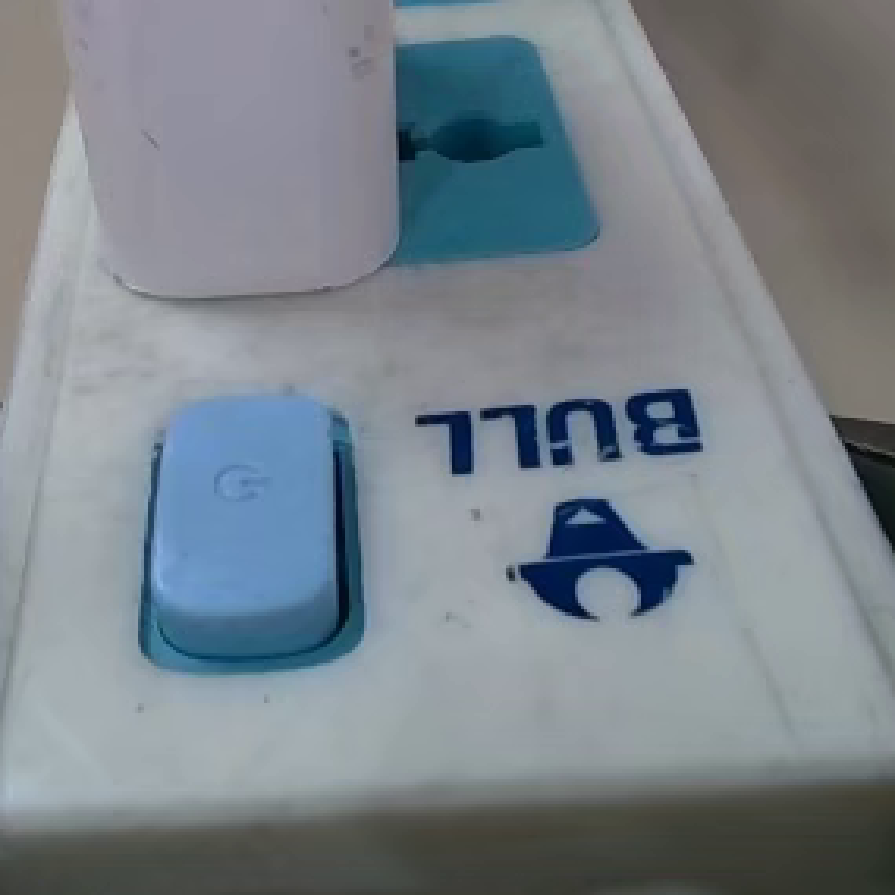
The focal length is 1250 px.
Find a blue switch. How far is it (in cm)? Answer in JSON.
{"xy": [240, 547], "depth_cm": 7.2}
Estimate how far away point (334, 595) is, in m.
0.070
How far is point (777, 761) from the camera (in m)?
0.063
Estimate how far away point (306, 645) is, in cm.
7.0
